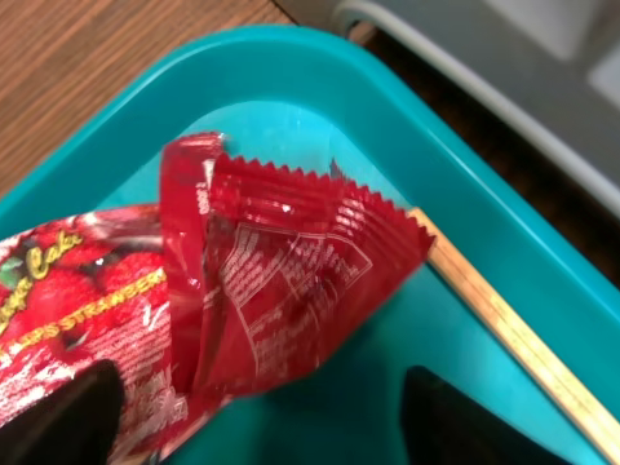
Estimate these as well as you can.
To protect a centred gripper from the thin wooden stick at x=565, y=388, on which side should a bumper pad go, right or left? Right.
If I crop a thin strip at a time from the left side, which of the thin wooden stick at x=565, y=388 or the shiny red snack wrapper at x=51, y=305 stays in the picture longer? The thin wooden stick.
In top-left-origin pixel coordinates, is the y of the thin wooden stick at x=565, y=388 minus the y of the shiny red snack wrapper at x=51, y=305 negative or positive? Positive.
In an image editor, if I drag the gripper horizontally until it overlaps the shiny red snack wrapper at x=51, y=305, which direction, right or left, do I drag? Left.
